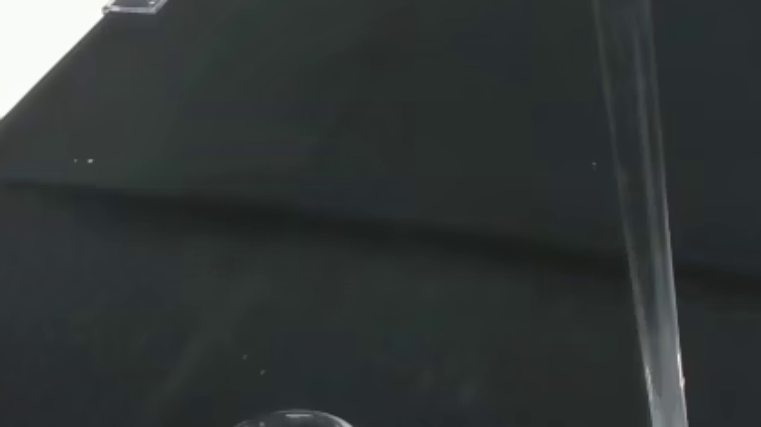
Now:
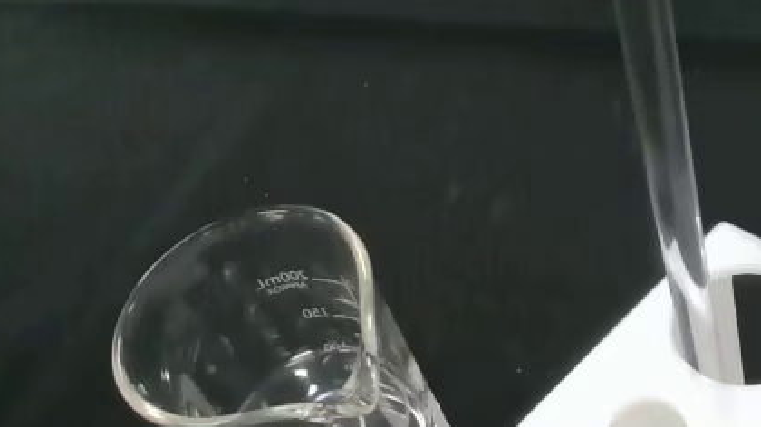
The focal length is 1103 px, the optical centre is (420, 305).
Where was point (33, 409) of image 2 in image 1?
out of view
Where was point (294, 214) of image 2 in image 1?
[316, 419]
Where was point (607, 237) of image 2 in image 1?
[558, 426]
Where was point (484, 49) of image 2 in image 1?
[454, 252]
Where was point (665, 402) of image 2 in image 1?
out of view
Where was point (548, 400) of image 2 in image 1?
out of view
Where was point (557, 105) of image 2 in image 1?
[515, 306]
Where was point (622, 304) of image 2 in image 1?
out of view
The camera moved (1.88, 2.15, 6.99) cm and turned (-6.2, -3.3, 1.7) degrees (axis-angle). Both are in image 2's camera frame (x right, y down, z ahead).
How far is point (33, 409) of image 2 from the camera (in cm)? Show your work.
Same point in image 1: out of view, so can't triangulate
Estimated depth ≈ 40.9 cm
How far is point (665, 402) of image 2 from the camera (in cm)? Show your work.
Same point in image 1: out of view, so can't triangulate
Estimated depth ≈ 23.1 cm
